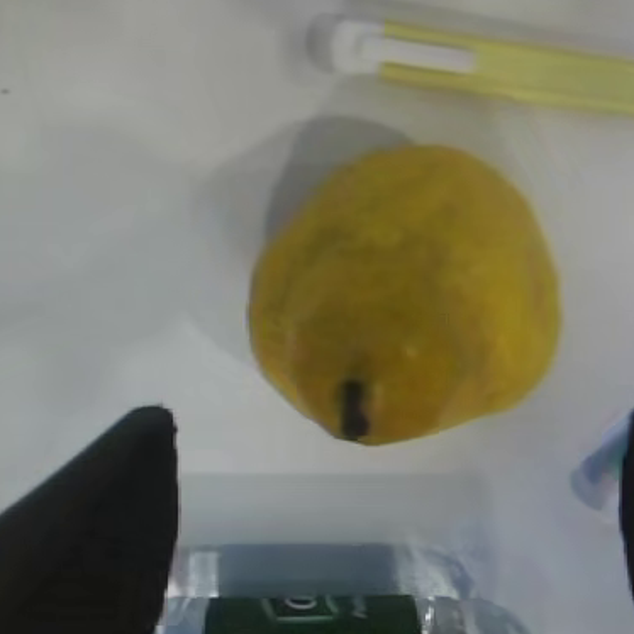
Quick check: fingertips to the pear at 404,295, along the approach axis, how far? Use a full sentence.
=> The pear at 404,295 lies ahead of the gripper tips, along the gripper axis, by 0.041 m.
